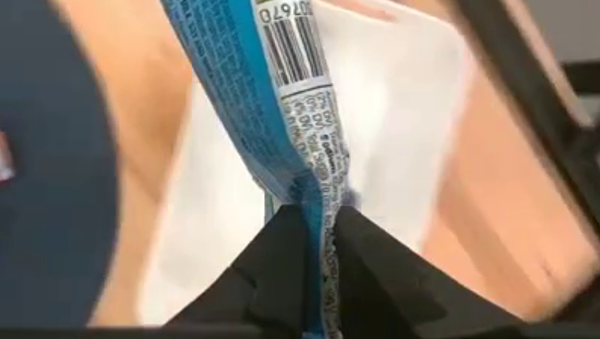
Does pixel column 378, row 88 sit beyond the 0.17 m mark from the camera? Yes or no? yes
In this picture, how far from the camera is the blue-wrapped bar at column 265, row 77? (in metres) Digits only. 0.098
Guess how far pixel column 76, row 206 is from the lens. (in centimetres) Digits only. 29.7
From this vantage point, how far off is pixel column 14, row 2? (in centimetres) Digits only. 27.3
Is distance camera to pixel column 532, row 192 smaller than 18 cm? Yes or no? no
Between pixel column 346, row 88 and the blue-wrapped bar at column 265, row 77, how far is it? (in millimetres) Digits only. 231
